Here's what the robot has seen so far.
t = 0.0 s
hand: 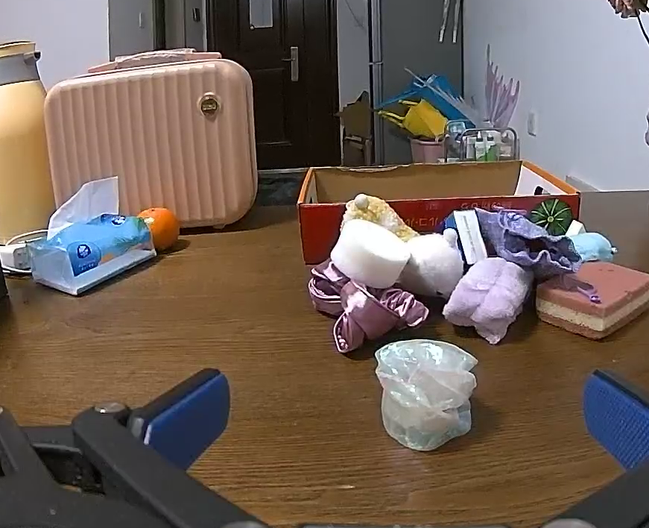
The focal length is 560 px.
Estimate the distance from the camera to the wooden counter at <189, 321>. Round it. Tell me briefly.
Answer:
Looks like 52 cm.
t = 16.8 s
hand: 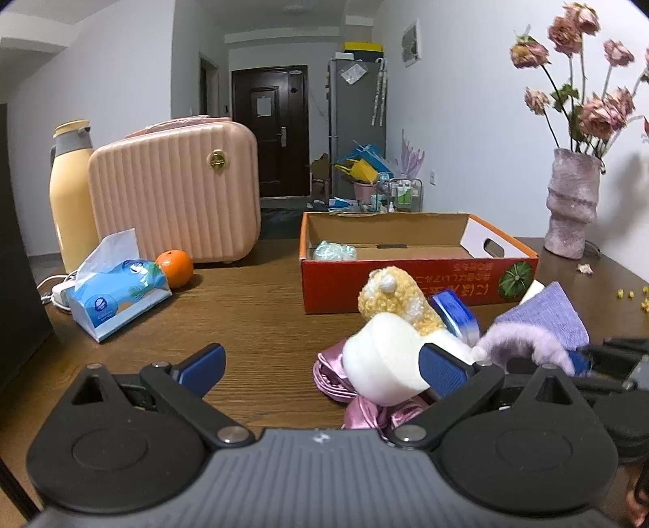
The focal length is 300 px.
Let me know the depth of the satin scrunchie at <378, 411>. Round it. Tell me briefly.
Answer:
Around 18 cm.
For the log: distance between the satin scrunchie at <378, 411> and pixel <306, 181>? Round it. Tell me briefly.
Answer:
Approximately 476 cm.
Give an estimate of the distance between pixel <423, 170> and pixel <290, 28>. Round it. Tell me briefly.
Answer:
They're about 337 cm apart.
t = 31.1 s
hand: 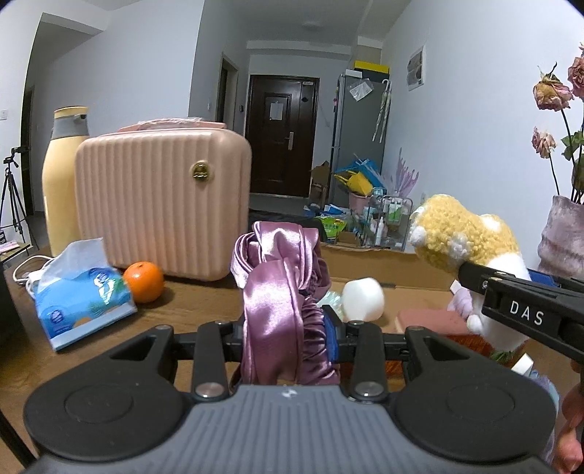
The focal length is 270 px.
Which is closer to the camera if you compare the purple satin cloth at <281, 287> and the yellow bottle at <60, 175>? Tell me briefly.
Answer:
The purple satin cloth is closest.
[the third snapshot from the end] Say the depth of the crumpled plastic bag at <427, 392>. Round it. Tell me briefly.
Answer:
I'd estimate 31 cm.
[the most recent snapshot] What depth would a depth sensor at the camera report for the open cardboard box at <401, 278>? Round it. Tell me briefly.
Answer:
46 cm.
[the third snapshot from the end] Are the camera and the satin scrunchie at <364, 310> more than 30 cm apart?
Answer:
Yes.
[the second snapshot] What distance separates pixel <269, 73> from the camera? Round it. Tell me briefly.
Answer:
It's 387 cm away.
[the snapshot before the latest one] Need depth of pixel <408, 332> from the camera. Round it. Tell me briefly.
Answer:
Depth: 20 cm.
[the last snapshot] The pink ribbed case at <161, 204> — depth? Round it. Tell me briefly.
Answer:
Roughly 36 cm.
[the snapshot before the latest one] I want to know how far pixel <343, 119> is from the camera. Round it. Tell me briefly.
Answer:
Looks like 271 cm.
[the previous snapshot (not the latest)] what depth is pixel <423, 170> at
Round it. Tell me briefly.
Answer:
I'd estimate 197 cm.
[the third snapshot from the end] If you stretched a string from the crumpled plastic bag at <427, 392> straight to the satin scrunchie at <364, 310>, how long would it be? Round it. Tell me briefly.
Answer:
12 cm or so.
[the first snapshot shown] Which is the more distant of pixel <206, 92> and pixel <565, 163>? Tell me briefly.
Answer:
That's pixel <565, 163>.
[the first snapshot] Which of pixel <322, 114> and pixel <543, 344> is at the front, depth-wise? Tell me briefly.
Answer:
Pixel <543, 344> sits closer.
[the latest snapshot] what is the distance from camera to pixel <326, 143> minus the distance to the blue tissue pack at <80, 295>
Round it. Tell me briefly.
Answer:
By about 413 cm.
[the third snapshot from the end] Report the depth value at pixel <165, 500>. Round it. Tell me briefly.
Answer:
Looks like 7 cm.
